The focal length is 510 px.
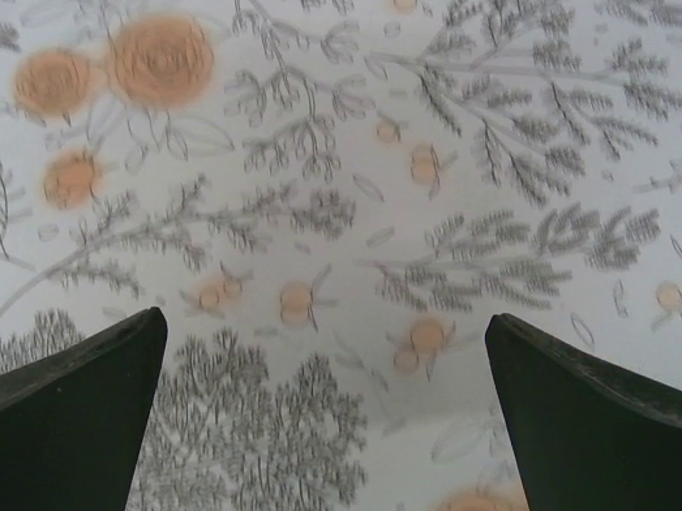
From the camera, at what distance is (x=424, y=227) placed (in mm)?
187

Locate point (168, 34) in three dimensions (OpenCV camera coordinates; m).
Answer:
(-0.066, -0.085, 0.195)

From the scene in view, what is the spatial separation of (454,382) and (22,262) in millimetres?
158

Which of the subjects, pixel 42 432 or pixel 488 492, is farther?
pixel 488 492

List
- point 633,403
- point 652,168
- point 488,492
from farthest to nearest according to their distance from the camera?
point 652,168, point 488,492, point 633,403

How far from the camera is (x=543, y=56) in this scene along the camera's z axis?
7.89 inches

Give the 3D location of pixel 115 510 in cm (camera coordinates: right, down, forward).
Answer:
(-5.2, 5.9, 11.6)

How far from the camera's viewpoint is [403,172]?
19.0 cm

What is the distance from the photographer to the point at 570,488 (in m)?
0.099

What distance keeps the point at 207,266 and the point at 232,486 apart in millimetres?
75

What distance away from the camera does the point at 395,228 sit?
7.34 inches

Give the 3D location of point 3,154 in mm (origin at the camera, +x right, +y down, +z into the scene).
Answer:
(-124, -37, 184)

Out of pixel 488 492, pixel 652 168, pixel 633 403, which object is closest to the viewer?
pixel 633 403

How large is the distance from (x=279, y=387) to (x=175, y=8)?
14.9 cm

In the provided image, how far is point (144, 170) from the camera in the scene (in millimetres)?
186

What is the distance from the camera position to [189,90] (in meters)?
0.192

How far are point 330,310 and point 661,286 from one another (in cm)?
12.1

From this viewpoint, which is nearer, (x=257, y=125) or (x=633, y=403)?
(x=633, y=403)

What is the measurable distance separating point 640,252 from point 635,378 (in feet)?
0.362

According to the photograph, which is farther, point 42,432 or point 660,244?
point 660,244

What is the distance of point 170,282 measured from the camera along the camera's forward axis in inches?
7.07

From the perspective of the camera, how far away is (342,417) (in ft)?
0.574

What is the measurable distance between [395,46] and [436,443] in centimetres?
14.7
